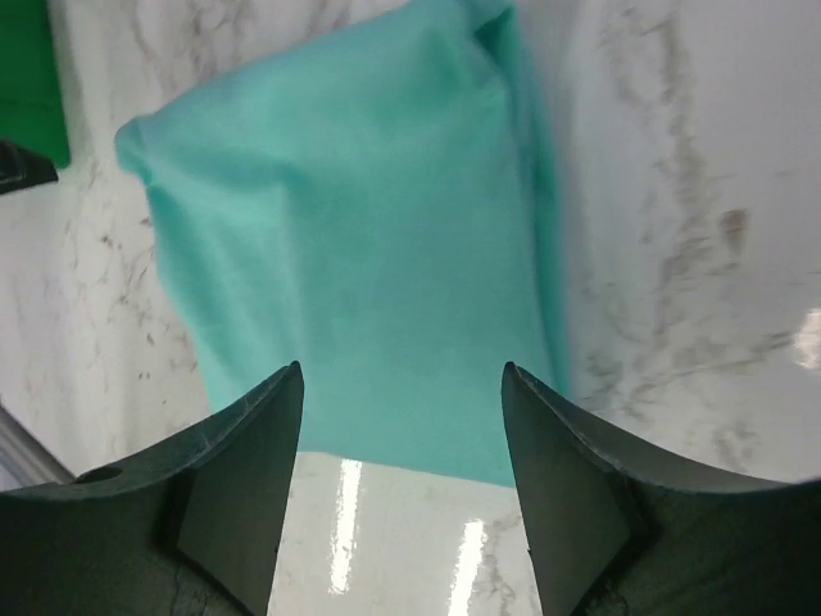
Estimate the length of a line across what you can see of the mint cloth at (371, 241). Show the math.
Physical span ≈ 19.2 cm
Opposite edges: (302, 45), (454, 475)
Apparent span = √((454 − 302)² + (475 − 45)²) = 456 px
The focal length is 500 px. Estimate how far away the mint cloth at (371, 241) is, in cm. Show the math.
Distance = focal length × physical span ÷ apparent span = 500 × 19.2 ÷ 456 = 21.1 cm
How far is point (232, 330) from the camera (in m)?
0.260
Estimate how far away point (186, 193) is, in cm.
24.8
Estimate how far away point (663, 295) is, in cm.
17.9
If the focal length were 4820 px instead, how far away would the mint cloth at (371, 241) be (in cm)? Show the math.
Distance = focal length × physical span ÷ apparent span = 4820 × 19.2 ÷ 456 = 202.9 cm
